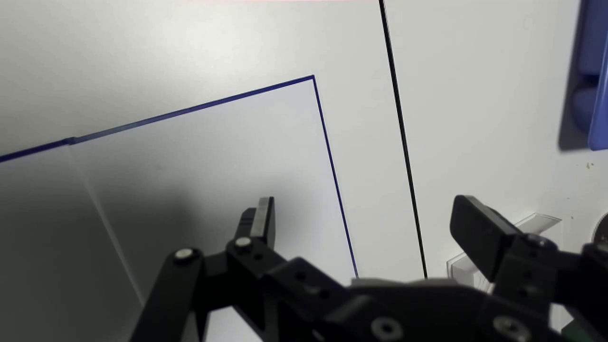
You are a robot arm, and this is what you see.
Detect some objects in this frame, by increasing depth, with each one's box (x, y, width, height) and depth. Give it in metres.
- blue plastic bin: [573, 0, 35, 151]; 0.451 m
- black round object: [593, 215, 15, 30]; 0.582 m

